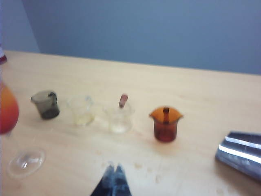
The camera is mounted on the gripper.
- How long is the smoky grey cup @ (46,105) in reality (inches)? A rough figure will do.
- 3 in.
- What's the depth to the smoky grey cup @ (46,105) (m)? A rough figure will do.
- 0.48 m.
